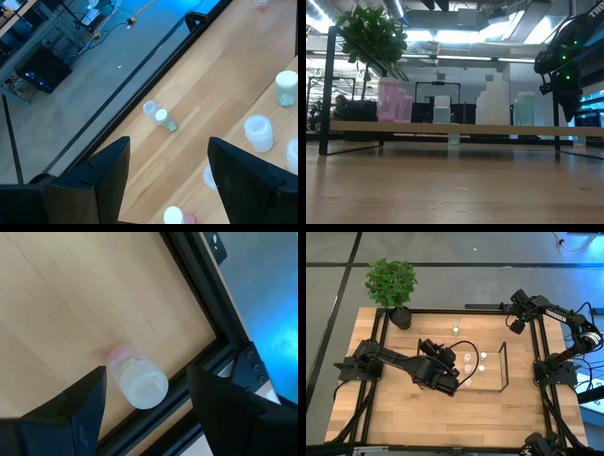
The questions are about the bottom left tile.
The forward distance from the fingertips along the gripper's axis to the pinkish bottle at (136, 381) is 25 mm.
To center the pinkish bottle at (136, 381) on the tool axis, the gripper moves 3 mm to the left and 16 mm down.
